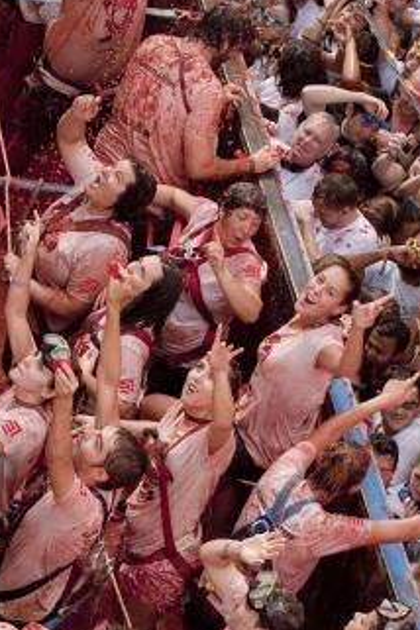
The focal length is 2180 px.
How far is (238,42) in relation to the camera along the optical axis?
9200 mm

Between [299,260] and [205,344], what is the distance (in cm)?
64

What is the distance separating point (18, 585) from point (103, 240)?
5.17 feet

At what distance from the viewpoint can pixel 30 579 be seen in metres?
7.31

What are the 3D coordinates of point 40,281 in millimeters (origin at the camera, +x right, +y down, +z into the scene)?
(-662, -130, 8493)

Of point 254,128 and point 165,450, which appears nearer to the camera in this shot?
point 165,450

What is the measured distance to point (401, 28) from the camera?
11987mm

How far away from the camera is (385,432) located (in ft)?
30.7

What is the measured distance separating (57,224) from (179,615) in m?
1.59

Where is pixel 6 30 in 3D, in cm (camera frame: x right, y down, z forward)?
(-98, -138, 1054)

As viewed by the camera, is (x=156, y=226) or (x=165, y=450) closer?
(x=165, y=450)

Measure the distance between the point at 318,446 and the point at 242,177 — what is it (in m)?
1.91

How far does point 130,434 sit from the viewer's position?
23.9 ft

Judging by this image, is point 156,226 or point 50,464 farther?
point 156,226

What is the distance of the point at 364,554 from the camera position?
316 inches

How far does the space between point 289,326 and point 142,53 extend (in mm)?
1640

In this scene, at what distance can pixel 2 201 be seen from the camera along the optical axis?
32.3 feet

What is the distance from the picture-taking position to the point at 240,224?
8.34m

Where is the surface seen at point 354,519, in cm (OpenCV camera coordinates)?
(50, 71, 763)

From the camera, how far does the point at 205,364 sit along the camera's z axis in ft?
25.0

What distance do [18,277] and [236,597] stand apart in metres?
1.76
